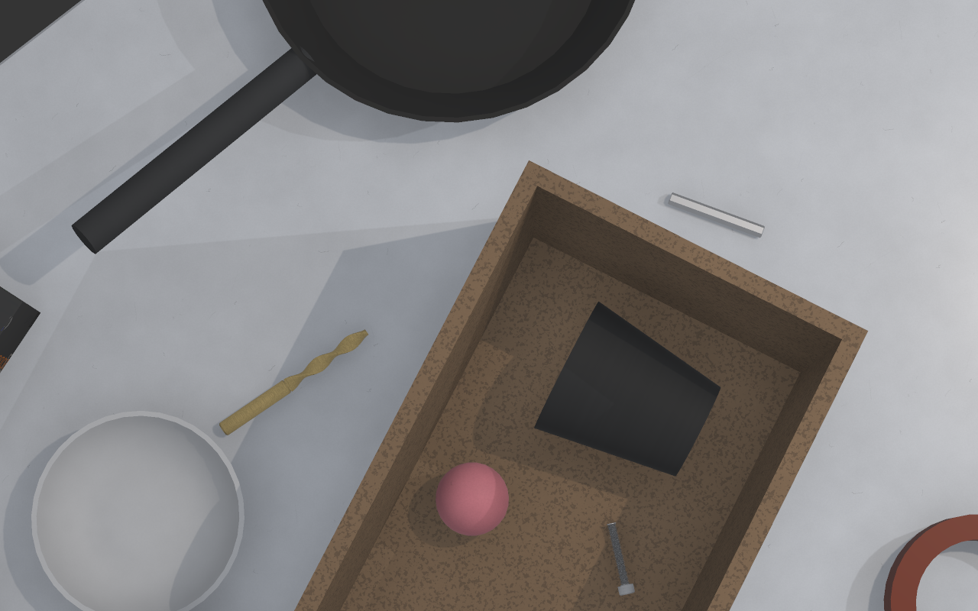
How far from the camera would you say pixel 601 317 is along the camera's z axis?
127.0 cm

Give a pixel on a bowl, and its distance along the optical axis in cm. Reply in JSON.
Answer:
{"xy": [137, 515], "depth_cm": 132.4}

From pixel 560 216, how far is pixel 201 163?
8.71 inches

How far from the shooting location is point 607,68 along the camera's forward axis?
4.469 feet

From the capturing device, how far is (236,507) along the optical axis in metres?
1.304

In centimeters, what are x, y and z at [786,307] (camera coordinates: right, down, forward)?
(15.6, 0.1, 117.0)

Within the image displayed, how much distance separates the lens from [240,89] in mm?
1315

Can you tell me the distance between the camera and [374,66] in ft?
4.460

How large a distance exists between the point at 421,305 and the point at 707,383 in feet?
0.607

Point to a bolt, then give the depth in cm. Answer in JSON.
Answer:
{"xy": [620, 563], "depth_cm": 131.3}

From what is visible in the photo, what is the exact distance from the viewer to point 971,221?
4.422ft

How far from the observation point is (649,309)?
4.394ft

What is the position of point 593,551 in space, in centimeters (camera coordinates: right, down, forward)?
(6.2, 14.6, 132.0)

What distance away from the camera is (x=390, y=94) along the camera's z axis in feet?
4.387

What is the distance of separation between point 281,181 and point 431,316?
123mm

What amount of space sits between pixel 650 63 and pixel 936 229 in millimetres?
201
